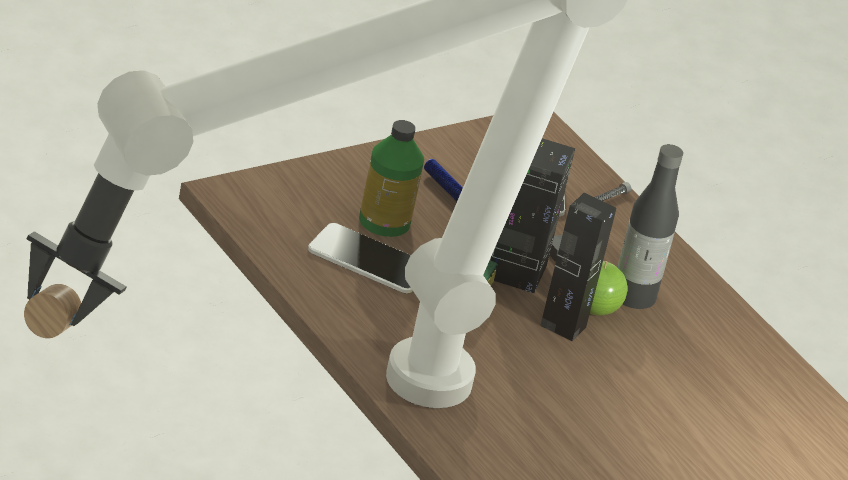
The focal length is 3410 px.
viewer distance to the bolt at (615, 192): 462 centimeters
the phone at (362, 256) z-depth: 441 centimeters
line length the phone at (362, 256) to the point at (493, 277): 17 centimeters
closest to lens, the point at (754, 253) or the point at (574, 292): the point at (574, 292)
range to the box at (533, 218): 436 centimeters
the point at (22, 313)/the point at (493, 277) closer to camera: the point at (493, 277)
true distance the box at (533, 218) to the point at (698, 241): 182 centimeters
